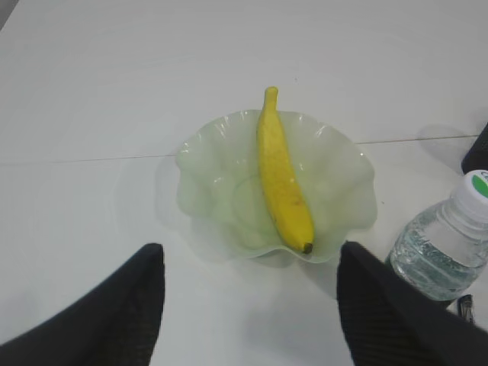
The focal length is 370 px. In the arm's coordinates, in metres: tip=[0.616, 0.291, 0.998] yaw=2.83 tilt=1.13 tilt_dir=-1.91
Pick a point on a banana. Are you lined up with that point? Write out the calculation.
Banana: at (281, 179)
Spot straight below the gripper: below the picture
Error right in the picture ≈ 0.052 m
Error up in the picture ≈ 0.225 m
Picture right, in the arm's axes = (cos(yaw), sin(yaw)) = (cos(2.83), sin(2.83)) = (-0.952, 0.307)
Picture up, in the arm's axes = (-sin(yaw), cos(yaw)) = (-0.307, -0.952)
Move = error right · picture right + error up · picture up = 0.052 · (-0.952, 0.307) + 0.225 · (-0.307, -0.952) = (-0.119, -0.198) m
Target = tip + move = (0.616, 0.291) + (-0.119, -0.198) = (0.497, 0.093) m
Distance to move = √((-0.119)² + (-0.198)²) = 0.231 m
Lined up (within 0.02 m)? 0.231 ≥ 0.02, so no
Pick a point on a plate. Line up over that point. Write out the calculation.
Plate: at (346, 164)
Spot straight below the gripper: below the picture
Error right in the picture ≈ 0.127 m
Error up in the picture ≈ 0.247 m
Picture right, in the arm's axes = (cos(yaw), sin(yaw)) = (cos(2.83), sin(2.83)) = (-0.952, 0.307)
Picture up, in the arm's axes = (-sin(yaw), cos(yaw)) = (-0.307, -0.952)
Move = error right · picture right + error up · picture up = 0.127 · (-0.952, 0.307) + 0.247 · (-0.307, -0.952) = (-0.197, -0.196) m
Target = tip + move = (0.616, 0.291) + (-0.197, -0.196) = (0.419, 0.095) m
Distance to move = √((-0.197)² + (-0.196)²) = 0.278 m
Lined up already (within 0.02 m)? 0.278 ≥ 0.02, so no
